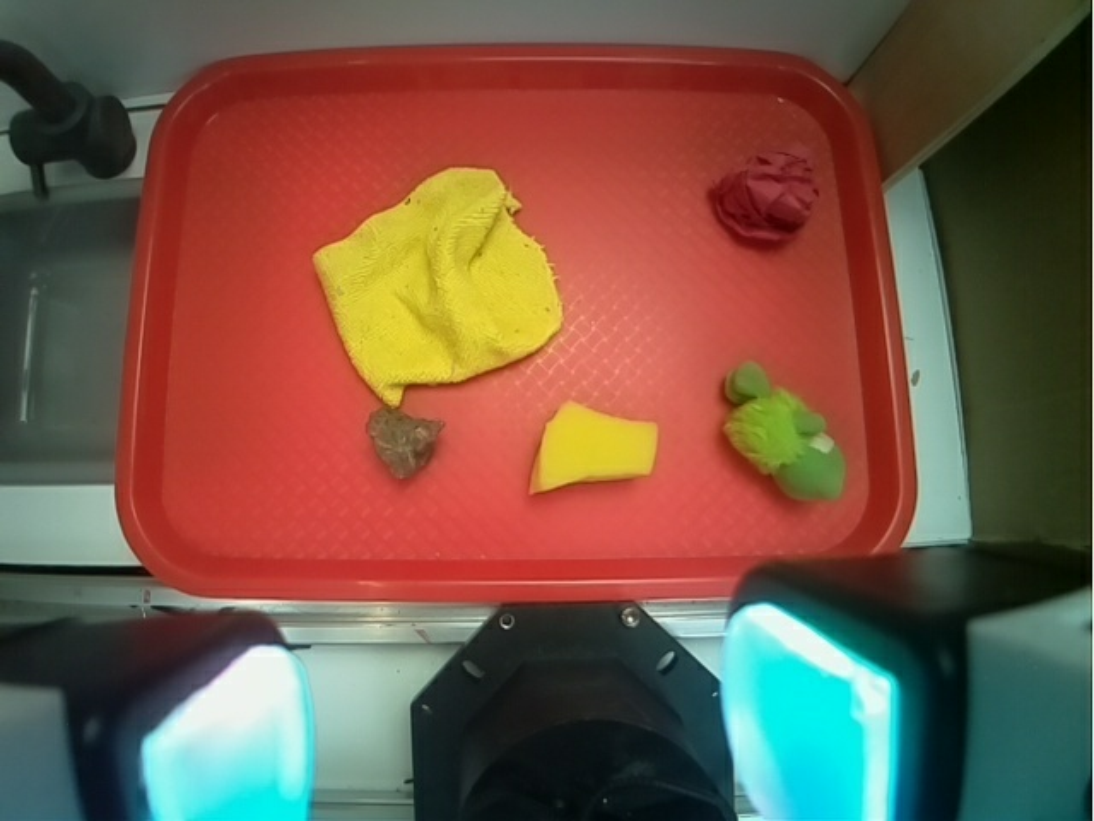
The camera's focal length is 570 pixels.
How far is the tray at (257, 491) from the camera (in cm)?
30.1
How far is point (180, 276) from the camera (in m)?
0.30
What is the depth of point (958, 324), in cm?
30.3
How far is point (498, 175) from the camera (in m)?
0.31
